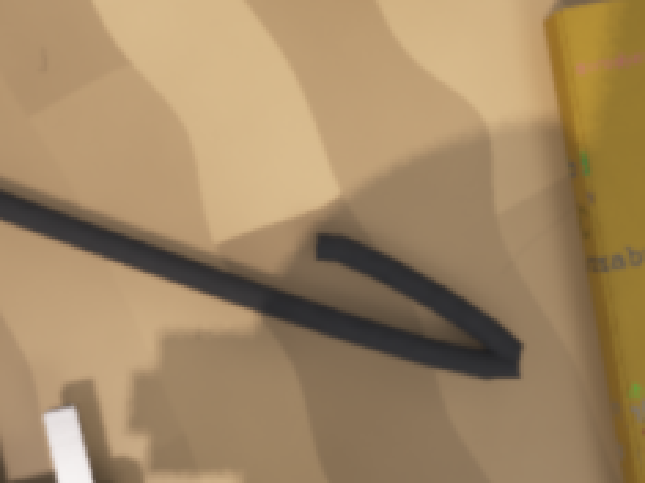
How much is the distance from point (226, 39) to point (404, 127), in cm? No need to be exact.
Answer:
4 cm or so.
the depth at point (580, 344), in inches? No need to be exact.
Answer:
Somewhere near 8 in.
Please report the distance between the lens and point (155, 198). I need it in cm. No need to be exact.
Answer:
The camera is 20 cm from point (155, 198).
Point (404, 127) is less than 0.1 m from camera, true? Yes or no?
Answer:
no
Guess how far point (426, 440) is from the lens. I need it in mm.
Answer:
The depth is 198 mm.
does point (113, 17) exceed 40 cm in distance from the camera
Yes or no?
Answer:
no
